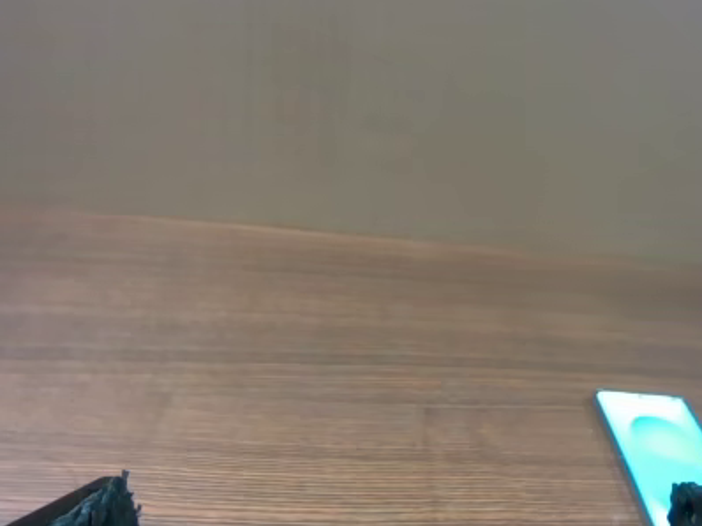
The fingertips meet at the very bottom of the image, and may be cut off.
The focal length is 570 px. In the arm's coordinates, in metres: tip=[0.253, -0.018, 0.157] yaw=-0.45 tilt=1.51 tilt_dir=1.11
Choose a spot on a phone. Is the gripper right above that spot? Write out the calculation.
Phone: pixel (665, 447)
Where the gripper would land: below the image
Error right in the image ≈ 0.191 m
Error up in the image ≈ 0.218 m
Image right, in the arm's axes = (cos(yaw), sin(yaw)) = (cos(-0.45), sin(-0.45)) = (0.900, -0.435)
Image up, in the arm's axes = (-sin(yaw), cos(yaw)) = (0.435, 0.900)
Move = error right × image right + error up × image up = 0.191 × (0.900, -0.435) + 0.218 × (0.435, 0.900) = (0.267, 0.113) m
Goal = tip + move = (0.253, -0.018) + (0.267, 0.113) = (0.520, 0.095) m
Distance to move = √(0.267² + 0.113²) = 0.290 m
Lined up (within 0.02 m)? 0.290 ≥ 0.02, so no
